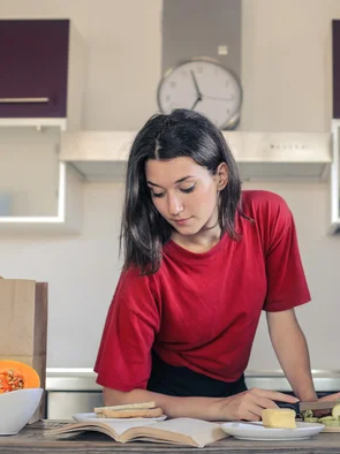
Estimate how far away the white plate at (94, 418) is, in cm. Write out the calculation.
Endpoints: (71, 416), (165, 419)
True span ≈ 14.9 cm
Apparent span = √((165 - 71)² + (419 - 416)²) = 94 px
Focal length ≈ 840 px
Distance = focal length × true span / apparent span = 840 × 14.9 / 94 = 133.1 cm
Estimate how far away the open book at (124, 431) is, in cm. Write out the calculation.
Endpoints: (63, 425), (226, 434)
True span ≈ 23.1 cm
Apparent span = √((226 - 63)² + (434 - 425)²) = 163 px
Distance = focal length × true span / apparent span = 840 × 23.1 / 163 = 119.0 cm
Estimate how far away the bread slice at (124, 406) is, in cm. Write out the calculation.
Endpoints: (94, 409), (155, 404)
True span ≈ 10.1 cm
Apparent span = √((155 - 94)² + (409 - 404)²) = 61 px
Distance = focal length × true span / apparent span = 840 × 10.1 / 61 = 139.1 cm
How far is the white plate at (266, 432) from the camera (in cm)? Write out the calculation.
Endpoints: (221, 428), (324, 428)
True span ≈ 14.5 cm
Apparent span = 324 - 221 = 103 px
Distance = focal length × true span / apparent span = 840 × 14.5 / 103 = 118.3 cm
